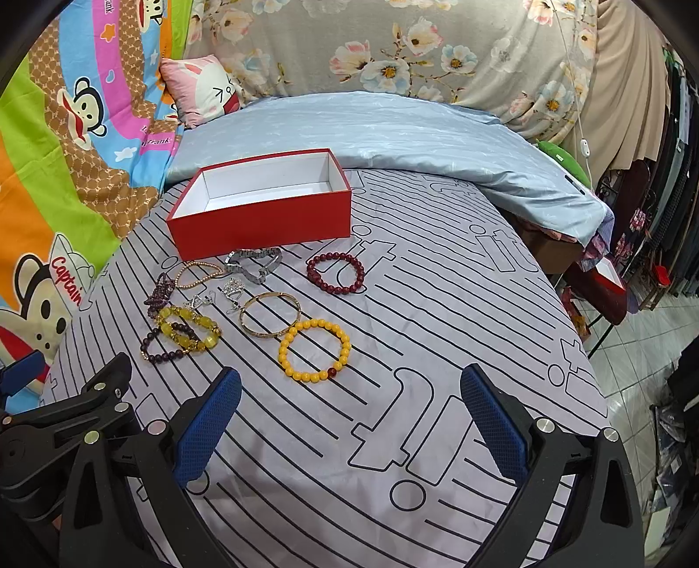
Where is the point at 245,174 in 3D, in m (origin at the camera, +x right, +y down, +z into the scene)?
(-0.178, -0.189, 0.418)

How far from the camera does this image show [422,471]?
6.20 inches

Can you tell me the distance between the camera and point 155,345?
22.4 cm

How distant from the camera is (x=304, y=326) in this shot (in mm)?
247

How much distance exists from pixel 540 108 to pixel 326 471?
56.55 inches

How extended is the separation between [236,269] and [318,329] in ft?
0.41

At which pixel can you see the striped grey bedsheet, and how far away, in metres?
[437, 305], 0.269 metres

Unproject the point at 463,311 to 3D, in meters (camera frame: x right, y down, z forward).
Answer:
(0.119, 0.028, 0.264)

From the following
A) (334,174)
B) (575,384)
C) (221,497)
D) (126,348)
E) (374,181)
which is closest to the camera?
(221,497)

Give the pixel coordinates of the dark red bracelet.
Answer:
(336, 273)

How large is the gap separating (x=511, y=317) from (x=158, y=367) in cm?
36.8

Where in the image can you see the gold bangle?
[270,321]

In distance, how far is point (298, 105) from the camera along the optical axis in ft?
2.97

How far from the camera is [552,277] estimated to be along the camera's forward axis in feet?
2.19

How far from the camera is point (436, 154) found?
522 millimetres

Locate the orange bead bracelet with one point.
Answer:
(315,349)

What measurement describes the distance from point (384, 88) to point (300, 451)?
52.65 inches

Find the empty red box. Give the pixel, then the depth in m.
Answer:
(262, 218), 0.298 m

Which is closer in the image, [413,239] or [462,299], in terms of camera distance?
[462,299]

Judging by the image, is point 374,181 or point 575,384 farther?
point 374,181

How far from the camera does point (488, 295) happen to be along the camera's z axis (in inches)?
10.99

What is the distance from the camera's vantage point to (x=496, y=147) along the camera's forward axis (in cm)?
68.6
